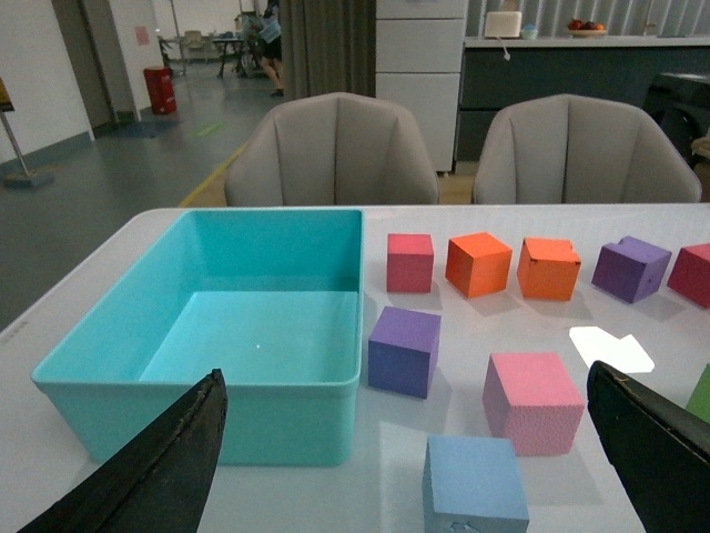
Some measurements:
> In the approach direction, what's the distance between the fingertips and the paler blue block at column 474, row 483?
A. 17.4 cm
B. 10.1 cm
B. 10.1 cm
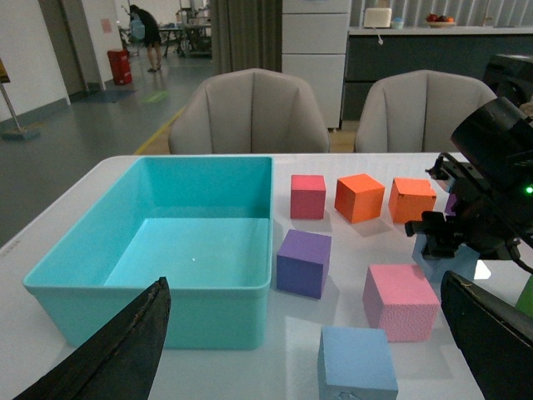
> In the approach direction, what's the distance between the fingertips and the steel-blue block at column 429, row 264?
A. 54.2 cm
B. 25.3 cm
B. 25.3 cm
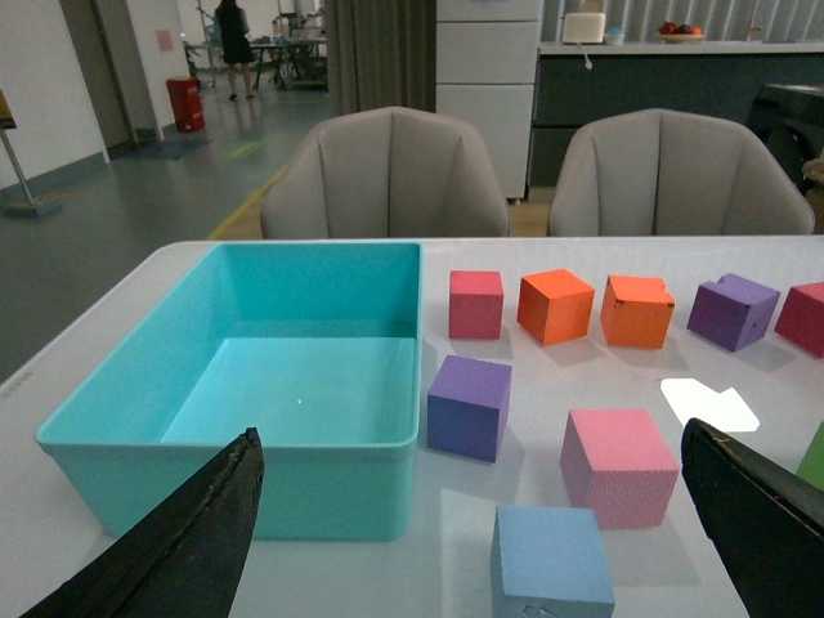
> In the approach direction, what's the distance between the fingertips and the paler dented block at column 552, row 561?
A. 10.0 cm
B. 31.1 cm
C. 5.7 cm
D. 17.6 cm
A. 10.0 cm
